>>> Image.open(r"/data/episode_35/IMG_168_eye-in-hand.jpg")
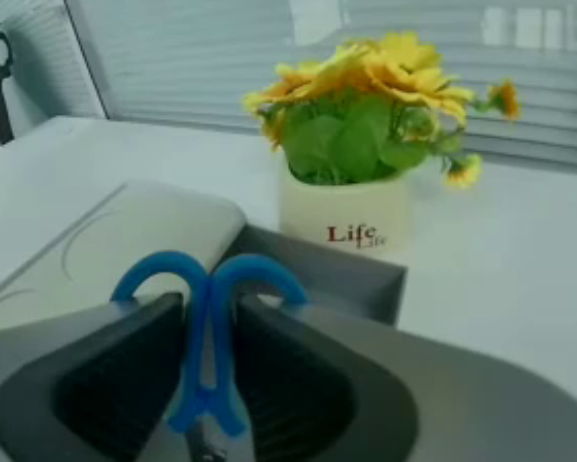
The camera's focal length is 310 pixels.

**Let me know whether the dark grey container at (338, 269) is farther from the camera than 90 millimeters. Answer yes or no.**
yes

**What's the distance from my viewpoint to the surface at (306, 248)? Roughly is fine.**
~225 millimeters

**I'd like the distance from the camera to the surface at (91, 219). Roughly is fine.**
~233 millimeters

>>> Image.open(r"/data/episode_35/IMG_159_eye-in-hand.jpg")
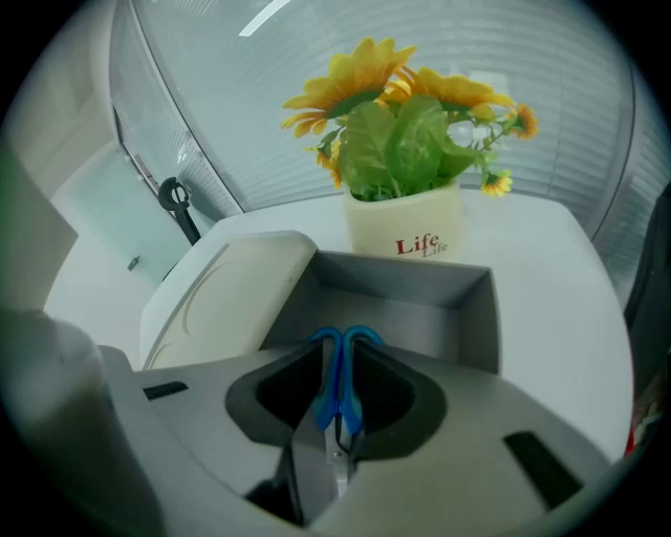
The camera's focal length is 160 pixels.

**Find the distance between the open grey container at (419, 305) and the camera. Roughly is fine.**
~121 millimeters

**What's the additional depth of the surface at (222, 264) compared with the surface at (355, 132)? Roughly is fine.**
~69 millimeters

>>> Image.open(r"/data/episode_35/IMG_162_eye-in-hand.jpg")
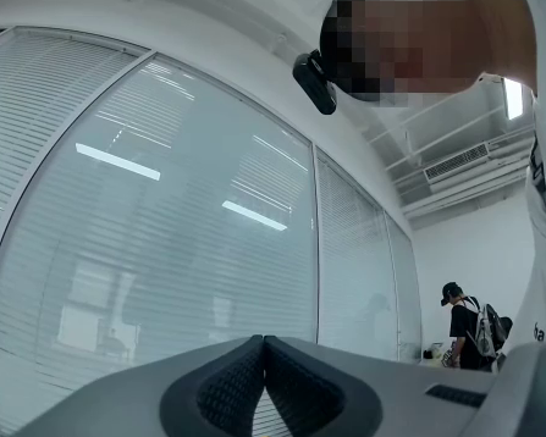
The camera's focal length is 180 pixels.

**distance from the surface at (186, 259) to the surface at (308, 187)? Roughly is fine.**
~715 millimeters

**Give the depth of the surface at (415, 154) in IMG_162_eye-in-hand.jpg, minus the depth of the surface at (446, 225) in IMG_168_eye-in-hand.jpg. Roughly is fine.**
1800 millimeters

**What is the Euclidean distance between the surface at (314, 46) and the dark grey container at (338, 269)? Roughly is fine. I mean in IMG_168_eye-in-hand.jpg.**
~291 millimeters

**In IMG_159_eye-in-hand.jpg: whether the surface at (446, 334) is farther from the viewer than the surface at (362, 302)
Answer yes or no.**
no

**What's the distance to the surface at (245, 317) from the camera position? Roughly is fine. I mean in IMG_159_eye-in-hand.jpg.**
~91 millimeters

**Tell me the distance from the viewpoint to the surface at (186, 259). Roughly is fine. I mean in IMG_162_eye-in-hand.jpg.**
~472 millimeters

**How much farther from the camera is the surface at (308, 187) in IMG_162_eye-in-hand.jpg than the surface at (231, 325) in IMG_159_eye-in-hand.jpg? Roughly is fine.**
882 millimeters

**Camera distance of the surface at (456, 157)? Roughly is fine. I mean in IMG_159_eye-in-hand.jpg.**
~68 millimeters

